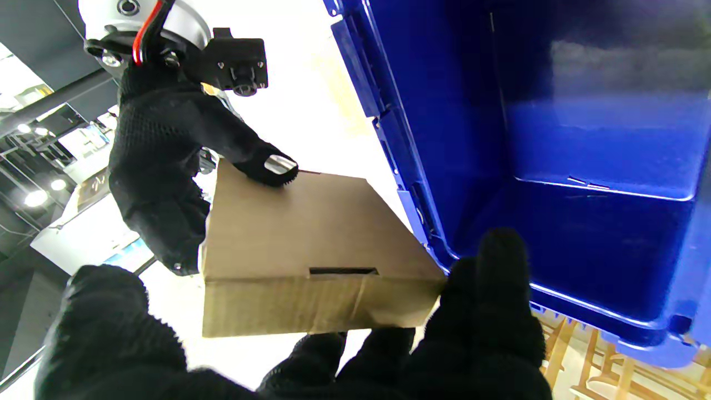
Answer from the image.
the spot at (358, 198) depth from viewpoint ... 19.0 cm
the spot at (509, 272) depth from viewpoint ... 11.0 cm
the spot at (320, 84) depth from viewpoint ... 50.7 cm
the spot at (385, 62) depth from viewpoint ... 21.2 cm
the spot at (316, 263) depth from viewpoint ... 11.9 cm
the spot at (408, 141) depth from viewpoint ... 24.7 cm
